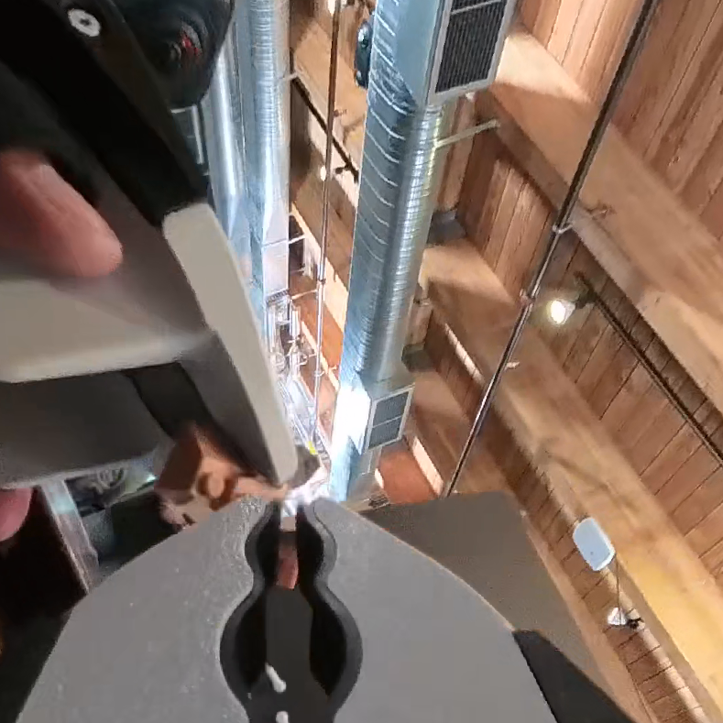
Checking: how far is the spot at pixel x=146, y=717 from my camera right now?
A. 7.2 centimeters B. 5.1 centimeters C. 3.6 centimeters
A

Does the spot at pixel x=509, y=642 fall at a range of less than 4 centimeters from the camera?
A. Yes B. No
B

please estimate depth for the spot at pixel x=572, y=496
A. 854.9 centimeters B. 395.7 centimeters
B

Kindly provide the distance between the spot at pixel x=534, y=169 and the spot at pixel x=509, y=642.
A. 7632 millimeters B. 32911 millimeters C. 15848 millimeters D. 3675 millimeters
D

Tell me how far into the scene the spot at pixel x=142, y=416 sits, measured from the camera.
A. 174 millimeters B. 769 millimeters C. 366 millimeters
A

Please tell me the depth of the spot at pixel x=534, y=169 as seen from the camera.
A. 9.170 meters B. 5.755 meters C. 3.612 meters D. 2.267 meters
C

